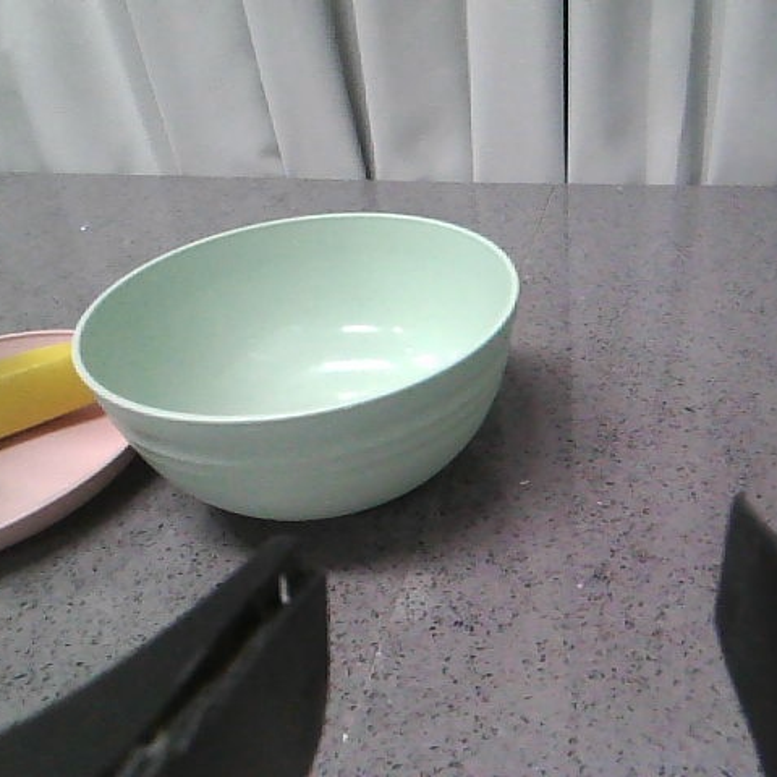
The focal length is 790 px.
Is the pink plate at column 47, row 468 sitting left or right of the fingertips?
left
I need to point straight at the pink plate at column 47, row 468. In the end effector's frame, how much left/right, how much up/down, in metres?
left: 0.244 m, down: 0.126 m
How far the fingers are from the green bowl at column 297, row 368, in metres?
0.365 m
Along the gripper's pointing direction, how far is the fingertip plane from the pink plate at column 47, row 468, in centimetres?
27.9 cm
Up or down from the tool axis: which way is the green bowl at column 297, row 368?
down
